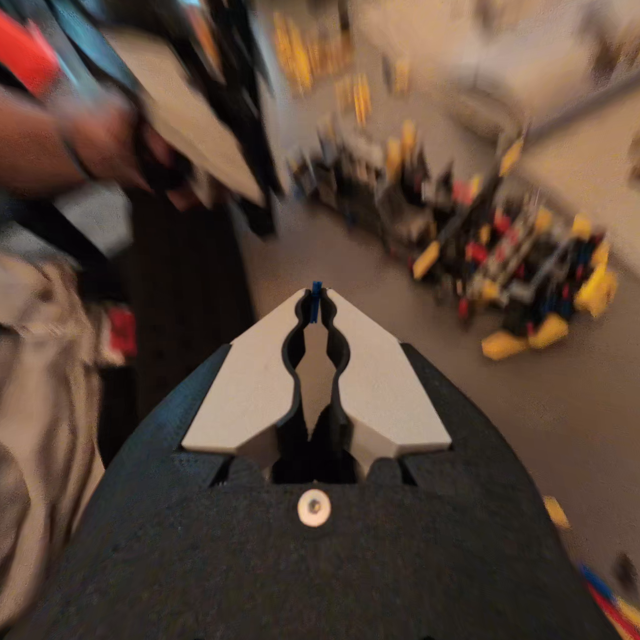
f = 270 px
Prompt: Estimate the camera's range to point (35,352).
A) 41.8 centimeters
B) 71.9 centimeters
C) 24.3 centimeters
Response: C

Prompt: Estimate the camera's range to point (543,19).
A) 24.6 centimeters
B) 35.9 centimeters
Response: A

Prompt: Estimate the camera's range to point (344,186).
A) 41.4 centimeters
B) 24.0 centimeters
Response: B

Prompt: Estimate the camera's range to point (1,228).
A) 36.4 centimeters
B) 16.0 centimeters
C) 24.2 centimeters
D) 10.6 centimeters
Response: A

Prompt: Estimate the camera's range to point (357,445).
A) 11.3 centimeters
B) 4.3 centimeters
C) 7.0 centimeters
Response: C

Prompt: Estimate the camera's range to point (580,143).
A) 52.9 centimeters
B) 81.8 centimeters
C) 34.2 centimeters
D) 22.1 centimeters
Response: D

